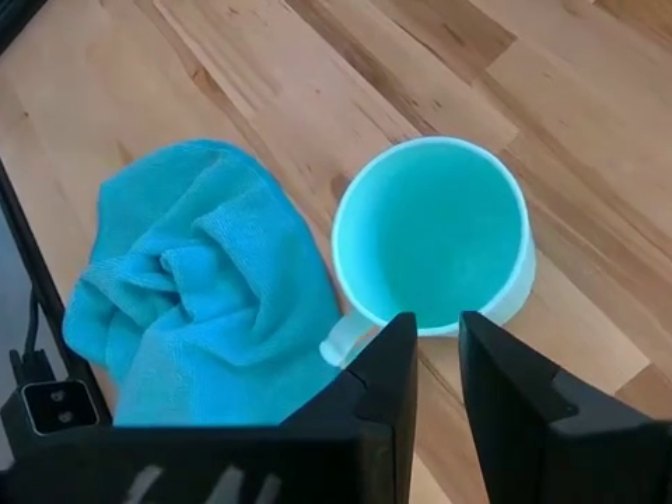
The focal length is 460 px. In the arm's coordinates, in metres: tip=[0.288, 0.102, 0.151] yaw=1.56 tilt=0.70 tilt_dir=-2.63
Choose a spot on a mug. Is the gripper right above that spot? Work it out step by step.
Mug: at (431, 230)
Spot straight below the gripper: (529, 348)
Gap right in the image ≈ -0.050 m
Gap up in the image ≈ 0.068 m
Image right, in the arm's axes = (cos(yaw), sin(yaw)) = (cos(1.56), sin(1.56)) = (0.011, 1.000)
Image up, in the arm's axes = (-sin(yaw), cos(yaw)) = (-1.000, 0.011)
Move = gap right × image right + gap up × image up = -0.050 × (0.011, 1.000) + 0.068 × (-1.000, 0.011) = (-0.069, -0.049) m
New position = tip + move = (0.288, 0.102) + (-0.069, -0.049) = (0.219, 0.053) m
Distance to move = √((-0.069)² + (-0.049)²) = 0.085 m
Lined up (within 0.02 m)? 0.085 ≥ 0.02, so no
